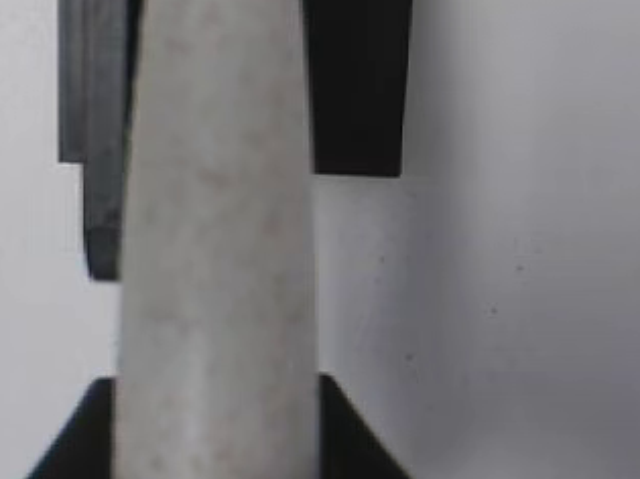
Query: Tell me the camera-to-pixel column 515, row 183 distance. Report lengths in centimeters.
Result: Around 23.5 cm.
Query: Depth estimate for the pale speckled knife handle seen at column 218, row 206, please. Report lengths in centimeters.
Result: Around 7.8 cm.
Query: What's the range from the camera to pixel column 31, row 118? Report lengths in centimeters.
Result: Around 22.9 cm.
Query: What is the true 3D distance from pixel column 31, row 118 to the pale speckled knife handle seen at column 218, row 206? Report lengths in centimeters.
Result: Around 16.4 cm.
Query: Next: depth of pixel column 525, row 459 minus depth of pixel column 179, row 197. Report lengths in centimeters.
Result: Around 17.0 cm.
